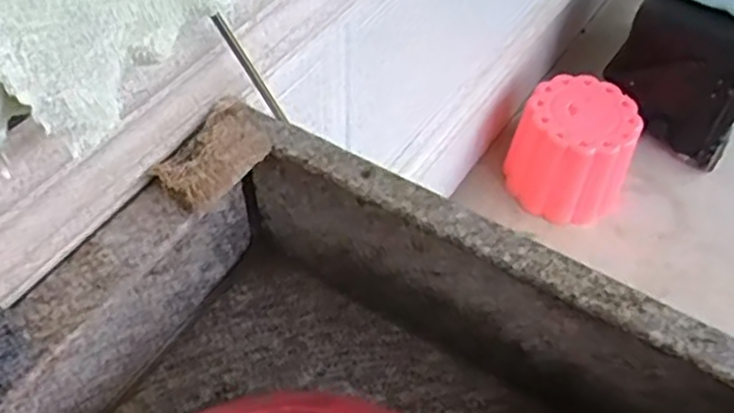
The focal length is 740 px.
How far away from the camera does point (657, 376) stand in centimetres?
63.4

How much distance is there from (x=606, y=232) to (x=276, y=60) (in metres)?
1.040

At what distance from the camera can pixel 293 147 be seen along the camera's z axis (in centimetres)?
70.4

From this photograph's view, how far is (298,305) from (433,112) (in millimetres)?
521

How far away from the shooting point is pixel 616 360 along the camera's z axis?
65.7cm

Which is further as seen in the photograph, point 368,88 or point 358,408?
point 368,88

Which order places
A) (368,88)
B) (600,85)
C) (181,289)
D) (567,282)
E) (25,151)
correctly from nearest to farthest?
1. (25,151)
2. (567,282)
3. (181,289)
4. (368,88)
5. (600,85)

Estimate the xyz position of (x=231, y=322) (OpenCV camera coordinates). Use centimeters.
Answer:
(-15.1, 13.0, 82.3)

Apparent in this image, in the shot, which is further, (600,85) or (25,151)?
(600,85)

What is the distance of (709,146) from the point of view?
162.1cm

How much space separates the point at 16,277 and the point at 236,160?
0.208 m

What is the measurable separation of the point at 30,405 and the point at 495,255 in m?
0.432

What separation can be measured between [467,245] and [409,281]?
131 mm

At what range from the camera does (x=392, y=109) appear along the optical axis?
42.83 inches

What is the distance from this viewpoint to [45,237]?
1.940 ft

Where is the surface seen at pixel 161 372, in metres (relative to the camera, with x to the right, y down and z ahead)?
(-0.219, 0.177, 0.787)

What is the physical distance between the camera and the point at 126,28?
489 mm

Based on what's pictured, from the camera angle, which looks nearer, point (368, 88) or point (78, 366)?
point (78, 366)

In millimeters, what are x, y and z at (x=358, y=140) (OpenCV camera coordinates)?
(-11, -92, 1042)

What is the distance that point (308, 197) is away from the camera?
75.0 centimetres

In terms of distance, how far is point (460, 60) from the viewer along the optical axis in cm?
124.5

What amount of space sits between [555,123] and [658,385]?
2.921 ft

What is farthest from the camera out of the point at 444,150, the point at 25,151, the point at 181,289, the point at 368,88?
the point at 444,150
